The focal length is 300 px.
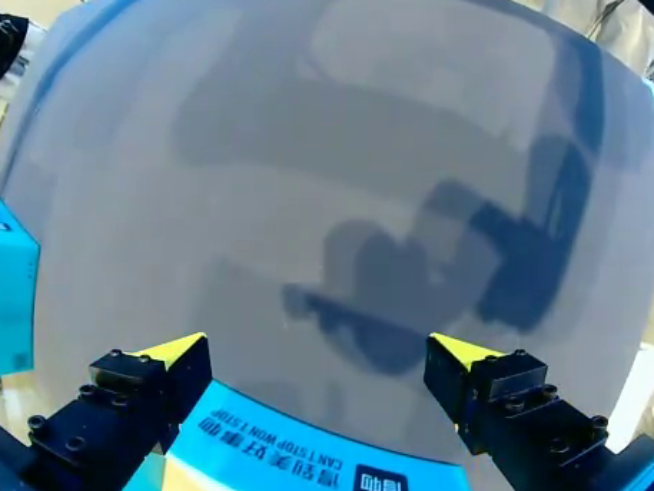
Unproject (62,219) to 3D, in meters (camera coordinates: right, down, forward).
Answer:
(-0.469, -0.036, 0.383)

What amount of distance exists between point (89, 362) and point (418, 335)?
1.631 ft

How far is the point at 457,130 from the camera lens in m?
0.292

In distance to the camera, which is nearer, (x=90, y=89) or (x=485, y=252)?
(x=485, y=252)

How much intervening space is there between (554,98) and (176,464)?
556 millimetres

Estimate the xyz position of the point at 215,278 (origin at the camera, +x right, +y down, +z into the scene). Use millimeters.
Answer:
(-126, 39, 326)

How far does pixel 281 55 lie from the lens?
12.99 inches

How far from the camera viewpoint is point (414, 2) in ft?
1.004

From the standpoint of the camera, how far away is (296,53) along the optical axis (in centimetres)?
32.7

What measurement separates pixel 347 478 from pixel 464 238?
10.36 inches

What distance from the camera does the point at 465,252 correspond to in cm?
28.6

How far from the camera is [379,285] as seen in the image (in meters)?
0.298

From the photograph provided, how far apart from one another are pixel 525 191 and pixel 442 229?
0.111 meters

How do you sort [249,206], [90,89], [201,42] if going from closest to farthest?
[249,206]
[201,42]
[90,89]

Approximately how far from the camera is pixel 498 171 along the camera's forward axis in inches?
11.16

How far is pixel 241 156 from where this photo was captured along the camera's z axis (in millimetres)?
329

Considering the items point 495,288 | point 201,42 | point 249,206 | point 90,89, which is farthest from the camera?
point 90,89

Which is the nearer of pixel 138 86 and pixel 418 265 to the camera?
pixel 418 265

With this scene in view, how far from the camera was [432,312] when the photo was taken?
0.945 feet

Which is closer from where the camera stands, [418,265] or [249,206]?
[418,265]

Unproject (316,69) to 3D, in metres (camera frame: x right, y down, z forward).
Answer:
(-0.011, -0.212, 0.321)

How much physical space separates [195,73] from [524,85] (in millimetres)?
445

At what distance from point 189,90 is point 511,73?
1.414ft
